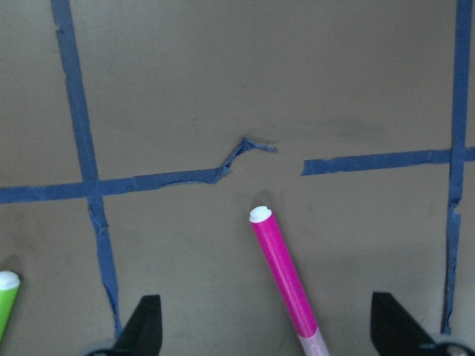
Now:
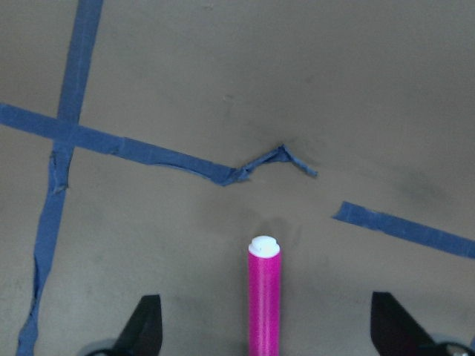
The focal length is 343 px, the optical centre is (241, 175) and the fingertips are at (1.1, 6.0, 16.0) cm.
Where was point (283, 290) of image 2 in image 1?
[288, 241]
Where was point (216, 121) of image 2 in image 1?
[191, 140]
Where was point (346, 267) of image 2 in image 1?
[327, 207]
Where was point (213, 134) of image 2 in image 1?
[193, 150]
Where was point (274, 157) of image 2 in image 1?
[242, 149]
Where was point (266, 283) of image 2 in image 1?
[271, 239]
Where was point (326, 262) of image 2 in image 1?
[311, 208]
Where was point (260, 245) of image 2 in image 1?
[256, 214]
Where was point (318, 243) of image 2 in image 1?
[299, 197]
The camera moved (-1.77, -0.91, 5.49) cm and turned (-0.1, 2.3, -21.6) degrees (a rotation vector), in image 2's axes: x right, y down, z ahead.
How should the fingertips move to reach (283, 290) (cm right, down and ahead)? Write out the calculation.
In image 1: (288, 241)
Lens distortion: small
With the camera's turn undone = (288, 241) rotated by (0.1, -2.3, 21.6) degrees = (247, 250)
Shift in y = 250 - 290 = -40 px
Pixels from centre = 250 - 175 = 75 px
Depth = (focal length * move down - pixels from centre * move ahead) / shift = (343 * (-0.91) - 75 * 5.49) / (-40) = (-312.13 - 411.75) / (-40) = -723.88 / (-40) = 18.1 cm
Right of the camera = (x - centre x) * depth / focal length = (283 - 241) * 18.1 / 343 = 2.2 cm
Down from the camera = (y - centre y) * depth / focal length = (290 - 175) * 18.1 / 343 = 6.1 cm
Offset = (right, down, depth) - fingertips = (2.2, 6.1, 18.1) - (1.1, 6.0, 16.0) = (1.1, 0.1, 2.1) cm
If I closed now, would that point be between the fingertips? no
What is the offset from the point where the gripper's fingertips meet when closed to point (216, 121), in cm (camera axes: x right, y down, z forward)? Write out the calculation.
In image 1: (191, 140)
Lens distortion: small
With the camera's turn undone = (191, 140) rotated by (0.1, -2.3, 21.6) degrees = (194, 121)
Shift in x = 194 - 216 = -22 px
Pixels from centre = 194 - 241 = -47 px
Depth = (focal length * move right - pixels from centre * move ahead) / shift = (343 * (-1.77) - (-47) * 5.49) / (-22) = (-607.11 - (-258.03)) / (-22) = -349.08 / (-22) = 15.9 cm
Right of the camera = (x - centre x) * depth / focal length = (216 - 241) * 15.9 / 343 = -1.2 cm
Down from the camera = (y - centre y) * depth / focal length = (121 - 175) * 15.9 / 343 = -2.5 cm
Offset = (right, down, depth) - fingertips = (-1.2, -2.5, 15.9) - (1.1, 6.0, 16.0) = (-2.3, -8.5, -0.1) cm
If I closed now, would that point be between the fingertips? no
